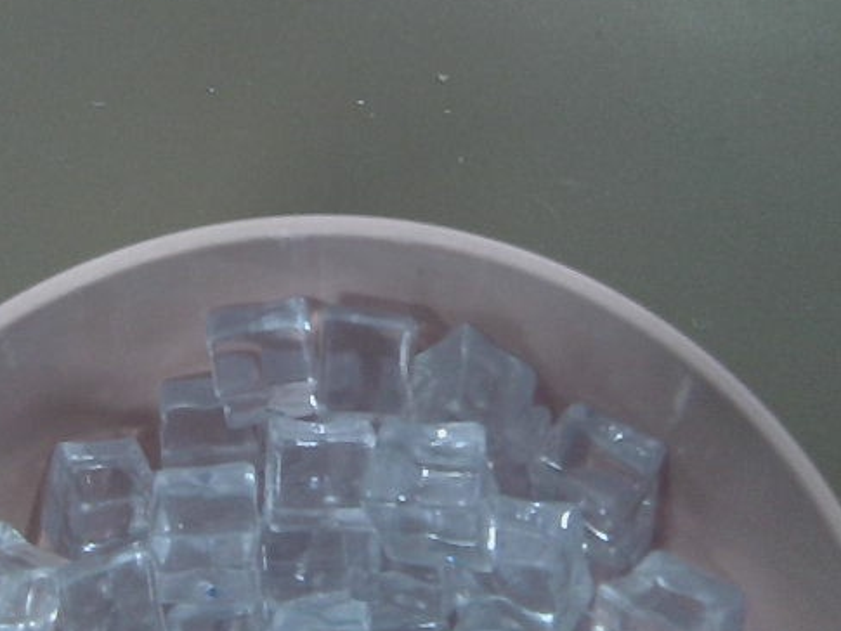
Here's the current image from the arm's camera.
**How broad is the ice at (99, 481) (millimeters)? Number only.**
25

